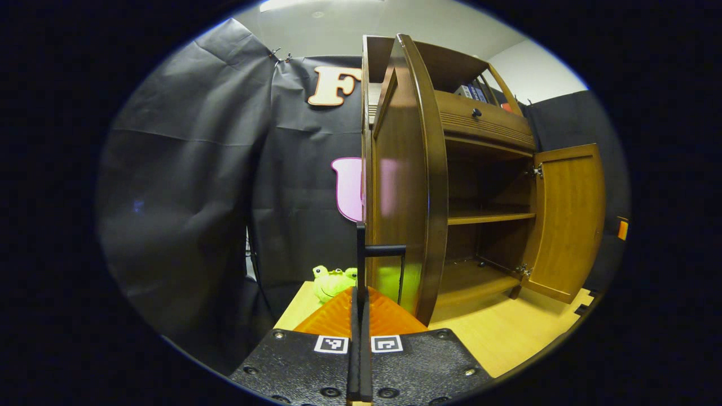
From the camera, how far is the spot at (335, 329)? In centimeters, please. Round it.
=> Estimated at 7cm.
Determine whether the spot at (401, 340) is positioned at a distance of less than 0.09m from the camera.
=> yes
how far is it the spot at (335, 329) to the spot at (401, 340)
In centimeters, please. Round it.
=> Approximately 3cm.
